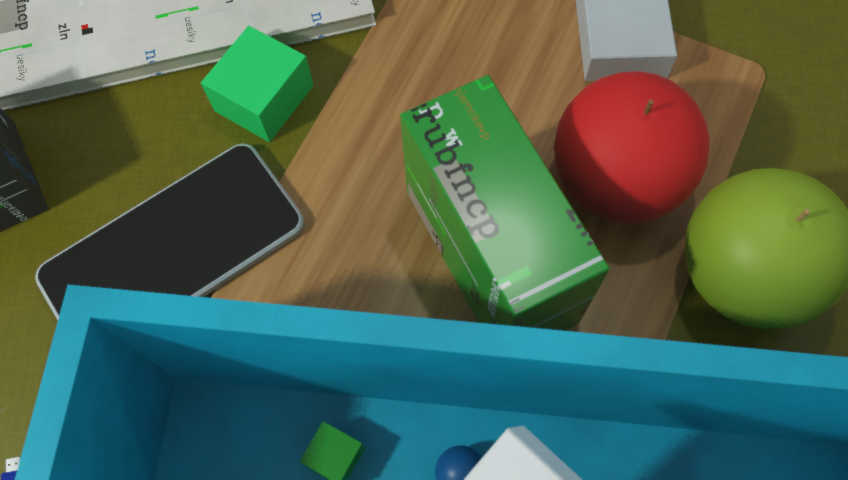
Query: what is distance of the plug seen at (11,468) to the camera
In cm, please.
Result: Approx. 42.9 centimetres.
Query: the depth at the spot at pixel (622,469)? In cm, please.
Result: Approx. 42.2 centimetres.
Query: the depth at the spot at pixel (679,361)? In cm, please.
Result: Approx. 32.4 centimetres.
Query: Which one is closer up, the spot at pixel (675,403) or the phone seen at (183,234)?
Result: The spot at pixel (675,403).
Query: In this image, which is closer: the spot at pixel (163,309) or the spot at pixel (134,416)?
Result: The spot at pixel (163,309).
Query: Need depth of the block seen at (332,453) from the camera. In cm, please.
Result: Approx. 40.8 centimetres.
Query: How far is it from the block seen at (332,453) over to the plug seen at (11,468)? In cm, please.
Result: Approx. 17.0 centimetres.
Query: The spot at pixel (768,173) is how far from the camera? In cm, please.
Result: Approx. 41.3 centimetres.
